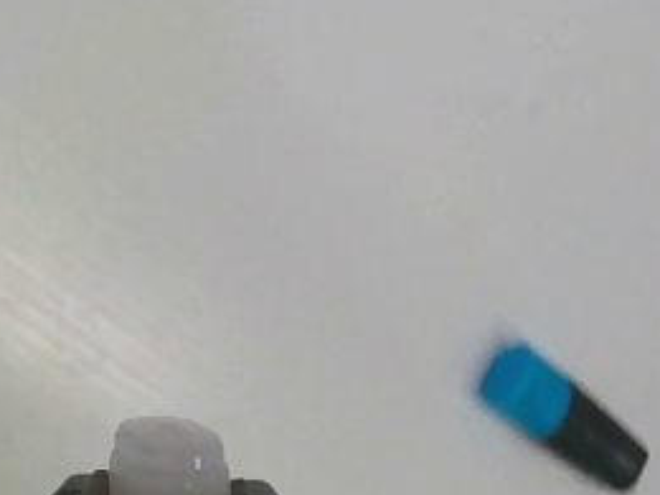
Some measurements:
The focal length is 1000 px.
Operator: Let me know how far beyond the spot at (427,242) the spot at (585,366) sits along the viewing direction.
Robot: 64 mm.
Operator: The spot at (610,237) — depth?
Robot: 403 mm.
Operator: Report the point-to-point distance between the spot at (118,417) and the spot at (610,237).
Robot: 216 mm.
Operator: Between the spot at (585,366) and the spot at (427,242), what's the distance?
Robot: 106 mm.
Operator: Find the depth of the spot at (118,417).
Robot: 276 mm.
